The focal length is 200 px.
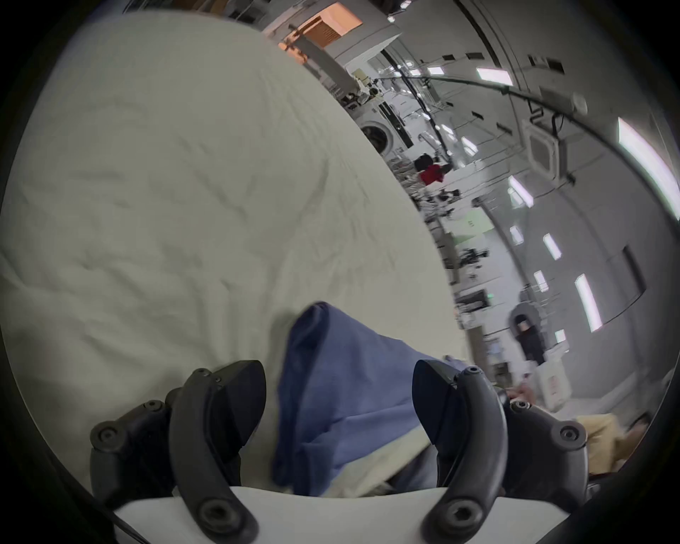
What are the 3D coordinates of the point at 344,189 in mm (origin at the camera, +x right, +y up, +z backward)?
(7, 144, -330)

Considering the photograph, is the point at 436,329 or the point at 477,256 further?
the point at 477,256

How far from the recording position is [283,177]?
202 millimetres

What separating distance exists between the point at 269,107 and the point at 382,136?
1.973 meters

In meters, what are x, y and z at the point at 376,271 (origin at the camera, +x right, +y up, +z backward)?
(0.056, 0.001, -0.309)

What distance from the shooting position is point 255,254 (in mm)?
141

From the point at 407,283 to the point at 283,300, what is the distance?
33.8 centimetres

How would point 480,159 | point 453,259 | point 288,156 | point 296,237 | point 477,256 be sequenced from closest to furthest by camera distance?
1. point 296,237
2. point 288,156
3. point 453,259
4. point 477,256
5. point 480,159

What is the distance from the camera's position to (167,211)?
0.298 ft

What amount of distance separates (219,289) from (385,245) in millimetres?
335

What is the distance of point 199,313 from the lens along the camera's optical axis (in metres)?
0.093

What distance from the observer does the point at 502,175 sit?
17.648 ft

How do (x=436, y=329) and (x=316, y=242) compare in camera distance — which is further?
(x=436, y=329)

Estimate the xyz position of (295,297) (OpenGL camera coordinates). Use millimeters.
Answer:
(-36, -21, -160)

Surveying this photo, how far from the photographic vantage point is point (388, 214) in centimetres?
53.4

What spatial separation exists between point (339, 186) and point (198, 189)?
24.4cm

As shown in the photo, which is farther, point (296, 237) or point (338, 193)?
point (338, 193)

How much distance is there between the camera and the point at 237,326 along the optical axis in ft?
0.362

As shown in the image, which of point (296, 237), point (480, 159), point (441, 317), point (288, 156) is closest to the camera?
point (296, 237)

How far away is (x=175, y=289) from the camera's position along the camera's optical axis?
0.278 feet

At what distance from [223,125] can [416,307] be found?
0.467 metres

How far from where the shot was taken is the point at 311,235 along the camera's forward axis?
20.6 cm

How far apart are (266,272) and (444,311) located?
0.804 m
